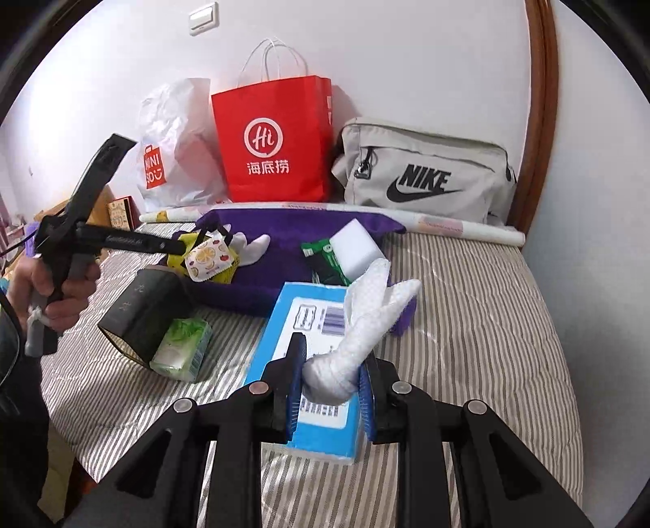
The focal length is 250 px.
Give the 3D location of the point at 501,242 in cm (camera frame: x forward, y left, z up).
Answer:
(39.2, -32.4, 6.3)

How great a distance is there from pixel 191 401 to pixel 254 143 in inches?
19.50

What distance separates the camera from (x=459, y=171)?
14.90 inches

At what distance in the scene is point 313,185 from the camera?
482 millimetres

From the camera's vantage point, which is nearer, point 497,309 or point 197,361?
point 197,361

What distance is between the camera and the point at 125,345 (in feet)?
0.666

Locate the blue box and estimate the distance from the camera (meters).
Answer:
[313,325], 0.209 meters

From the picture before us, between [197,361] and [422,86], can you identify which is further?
[422,86]

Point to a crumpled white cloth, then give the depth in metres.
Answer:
(365, 320), 0.105 metres

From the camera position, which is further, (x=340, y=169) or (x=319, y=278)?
(x=340, y=169)

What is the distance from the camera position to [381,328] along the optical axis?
103mm

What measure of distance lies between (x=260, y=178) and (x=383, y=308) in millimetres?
474

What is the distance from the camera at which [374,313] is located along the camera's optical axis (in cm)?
10.6

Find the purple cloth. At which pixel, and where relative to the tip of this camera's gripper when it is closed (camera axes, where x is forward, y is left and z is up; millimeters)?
(284,260), offset (240, 70, 60)

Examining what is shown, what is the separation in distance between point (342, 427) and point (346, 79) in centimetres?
59.2

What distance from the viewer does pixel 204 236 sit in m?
0.336

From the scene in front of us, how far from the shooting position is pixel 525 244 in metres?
0.510

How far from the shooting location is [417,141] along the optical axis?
386 mm

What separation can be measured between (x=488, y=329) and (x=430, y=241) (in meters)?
0.195

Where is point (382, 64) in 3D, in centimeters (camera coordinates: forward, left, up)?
(38.1, -11.2, 44.9)
